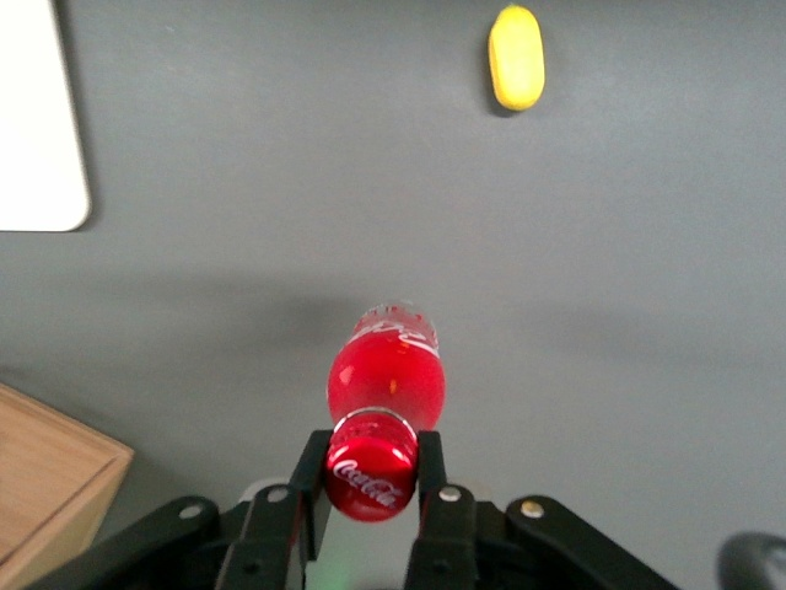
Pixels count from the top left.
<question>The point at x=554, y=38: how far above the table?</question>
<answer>The point at x=554, y=38 is 0.0 cm above the table.</answer>
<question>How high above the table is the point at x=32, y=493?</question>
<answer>Relative to the table, the height of the point at x=32, y=493 is 10.3 cm.</answer>
